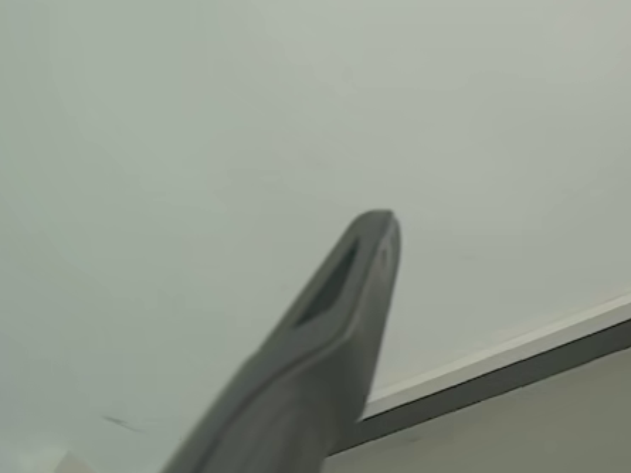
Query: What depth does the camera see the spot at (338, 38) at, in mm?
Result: roughly 660 mm
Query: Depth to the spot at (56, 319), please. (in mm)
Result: roughly 968 mm
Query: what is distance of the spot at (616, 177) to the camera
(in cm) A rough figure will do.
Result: roughly 66 cm
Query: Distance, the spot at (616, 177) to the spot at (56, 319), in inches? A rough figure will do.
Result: roughly 27 in
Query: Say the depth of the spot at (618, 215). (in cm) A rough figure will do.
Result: roughly 68 cm
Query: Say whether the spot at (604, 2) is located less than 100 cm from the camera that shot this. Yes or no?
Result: yes
